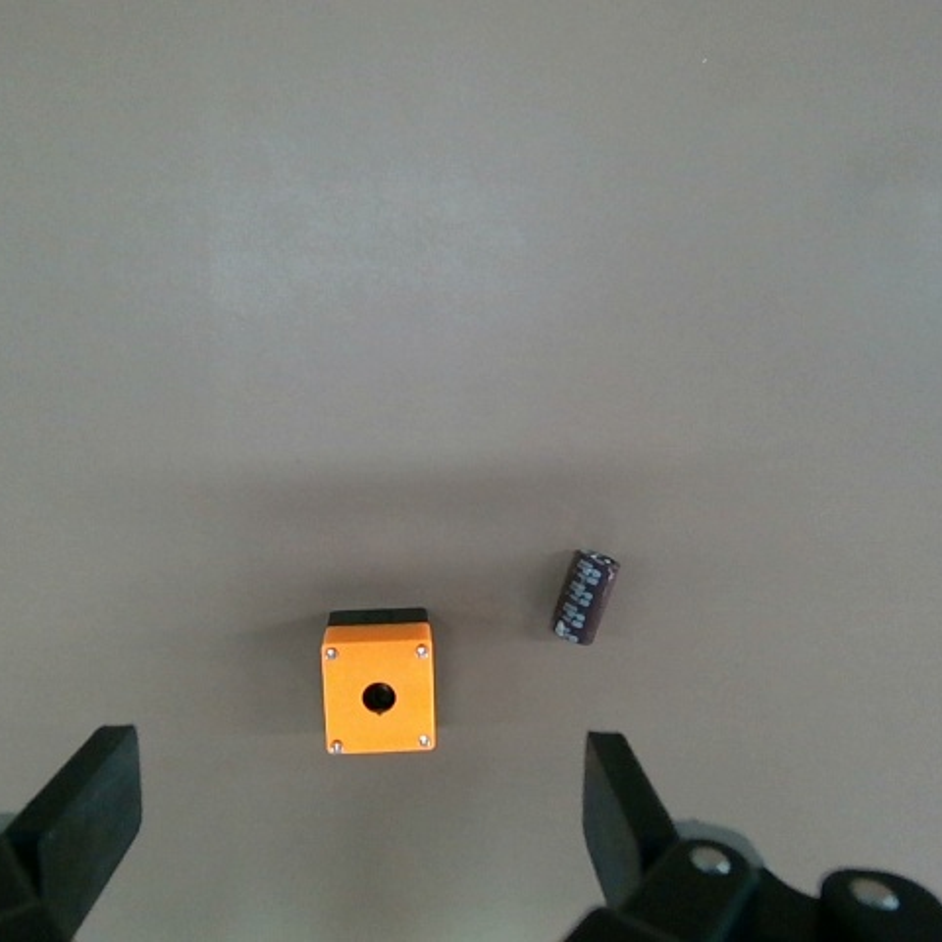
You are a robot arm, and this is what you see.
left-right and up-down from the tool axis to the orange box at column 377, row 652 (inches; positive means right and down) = (-1, 4)
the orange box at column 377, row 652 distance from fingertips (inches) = 13
